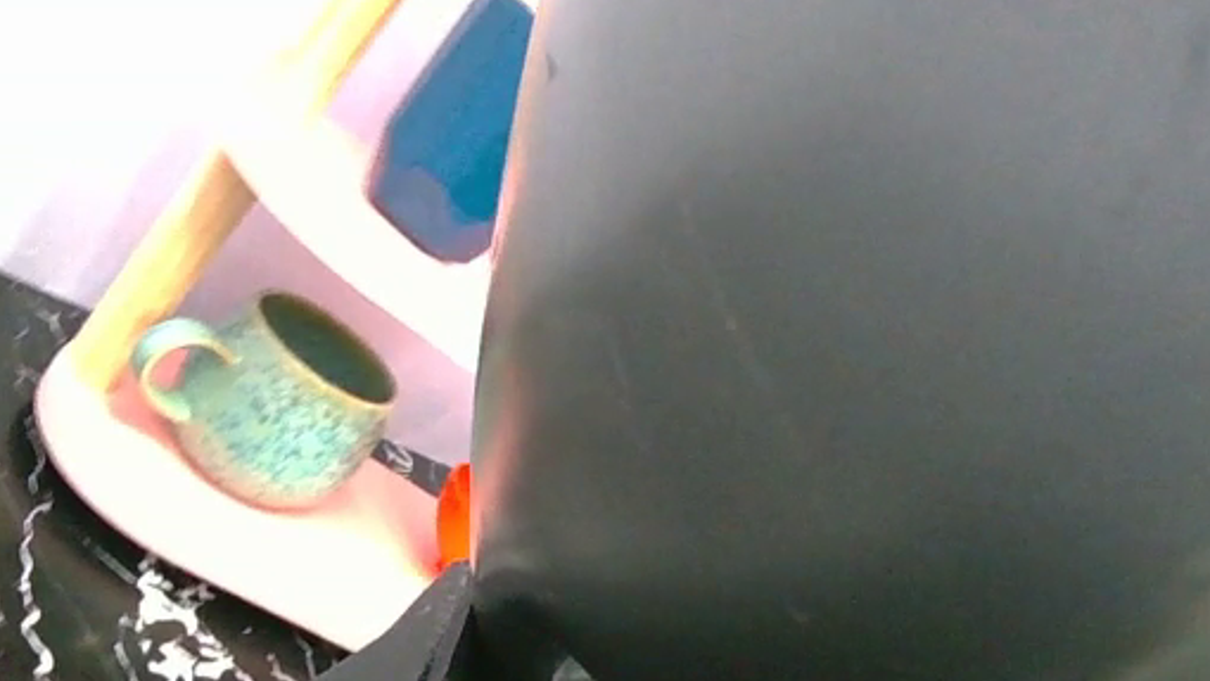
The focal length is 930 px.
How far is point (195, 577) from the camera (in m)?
0.46
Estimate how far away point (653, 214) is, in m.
0.06
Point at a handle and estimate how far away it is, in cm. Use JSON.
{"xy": [181, 333], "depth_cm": 42.4}
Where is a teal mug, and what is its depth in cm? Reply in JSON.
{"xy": [276, 404], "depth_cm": 44.8}
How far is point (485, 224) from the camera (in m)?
0.43
